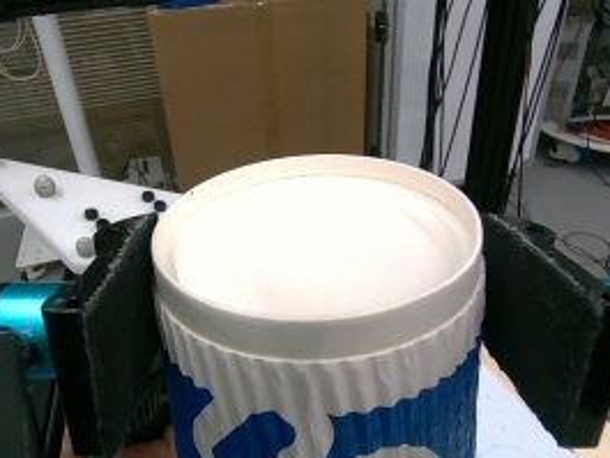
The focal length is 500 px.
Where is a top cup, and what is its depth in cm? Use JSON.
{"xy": [321, 346], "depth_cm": 7.3}
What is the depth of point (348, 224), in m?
0.10
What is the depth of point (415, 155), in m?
1.98
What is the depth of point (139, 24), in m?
1.96
